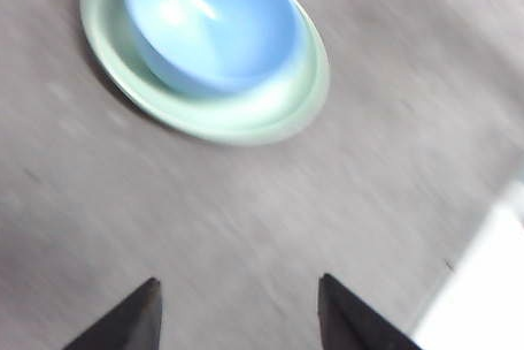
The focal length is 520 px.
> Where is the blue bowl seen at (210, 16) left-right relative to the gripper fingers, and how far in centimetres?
Roughly 2.8 cm left.
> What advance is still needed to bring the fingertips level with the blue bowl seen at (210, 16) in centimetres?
About 37.0 cm, forward only.
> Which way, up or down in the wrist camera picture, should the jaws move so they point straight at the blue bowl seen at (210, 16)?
That's a move up.
